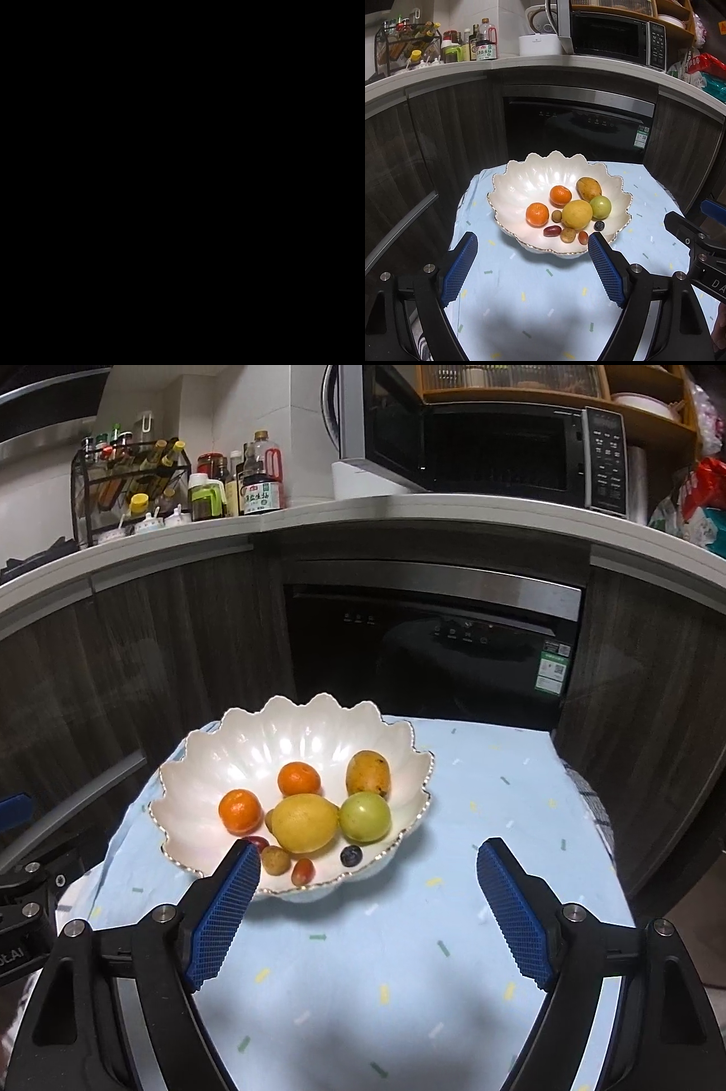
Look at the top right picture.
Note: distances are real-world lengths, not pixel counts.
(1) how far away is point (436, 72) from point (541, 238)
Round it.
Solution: Roughly 51 centimeters in a straight line.
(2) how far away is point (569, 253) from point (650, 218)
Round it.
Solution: Roughly 26 centimeters in a straight line.
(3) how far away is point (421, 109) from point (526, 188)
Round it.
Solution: Roughly 37 centimeters in a straight line.
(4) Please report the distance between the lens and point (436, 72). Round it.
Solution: About 33 centimeters from the camera.
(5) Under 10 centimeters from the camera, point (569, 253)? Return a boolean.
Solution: False
